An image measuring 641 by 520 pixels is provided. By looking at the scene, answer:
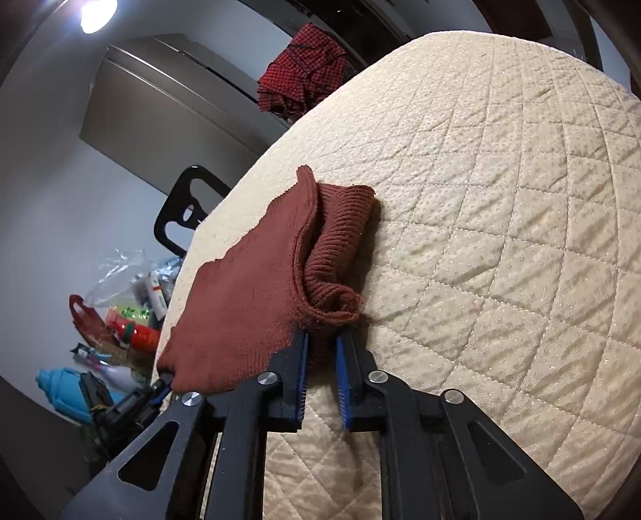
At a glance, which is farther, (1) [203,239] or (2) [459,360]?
(1) [203,239]

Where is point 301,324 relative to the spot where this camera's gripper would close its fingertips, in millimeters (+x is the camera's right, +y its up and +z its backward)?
(-9, 10, 13)

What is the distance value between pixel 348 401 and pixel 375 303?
0.067m

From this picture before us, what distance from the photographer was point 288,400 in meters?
0.071

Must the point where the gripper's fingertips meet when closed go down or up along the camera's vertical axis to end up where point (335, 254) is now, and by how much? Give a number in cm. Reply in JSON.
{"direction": "up", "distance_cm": 4.5}

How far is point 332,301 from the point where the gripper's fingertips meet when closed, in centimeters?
2.3

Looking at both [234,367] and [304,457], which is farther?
[234,367]

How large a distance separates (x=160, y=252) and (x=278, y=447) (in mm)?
1233

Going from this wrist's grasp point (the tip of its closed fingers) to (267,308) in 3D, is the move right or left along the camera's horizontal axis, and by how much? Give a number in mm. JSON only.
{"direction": "left", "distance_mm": 38}

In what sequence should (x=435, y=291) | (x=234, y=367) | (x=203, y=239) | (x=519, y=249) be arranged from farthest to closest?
(x=203, y=239)
(x=234, y=367)
(x=435, y=291)
(x=519, y=249)

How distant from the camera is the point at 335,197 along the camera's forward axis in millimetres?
169

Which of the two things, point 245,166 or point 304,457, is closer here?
point 304,457

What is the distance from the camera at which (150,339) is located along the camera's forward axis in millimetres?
499

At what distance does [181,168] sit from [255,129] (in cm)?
43.8

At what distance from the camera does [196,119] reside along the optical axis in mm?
864

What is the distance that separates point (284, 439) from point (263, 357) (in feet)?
0.182

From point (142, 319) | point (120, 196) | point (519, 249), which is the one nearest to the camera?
point (519, 249)

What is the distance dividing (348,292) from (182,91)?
1.179 meters

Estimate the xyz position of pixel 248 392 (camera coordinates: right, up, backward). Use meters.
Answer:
(-0.022, -0.039, -0.069)

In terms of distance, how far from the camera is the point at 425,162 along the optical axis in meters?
0.146

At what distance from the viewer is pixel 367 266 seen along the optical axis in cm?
14.5

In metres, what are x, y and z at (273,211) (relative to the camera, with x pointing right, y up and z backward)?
(-0.049, 0.064, -0.262)

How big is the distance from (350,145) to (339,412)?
9.63 inches

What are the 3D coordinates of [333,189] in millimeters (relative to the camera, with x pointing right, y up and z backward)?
(12, 62, -184)

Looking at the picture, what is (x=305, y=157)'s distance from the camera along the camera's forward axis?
0.324 metres

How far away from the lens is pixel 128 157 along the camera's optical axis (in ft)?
3.068

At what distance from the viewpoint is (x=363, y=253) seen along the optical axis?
0.152m
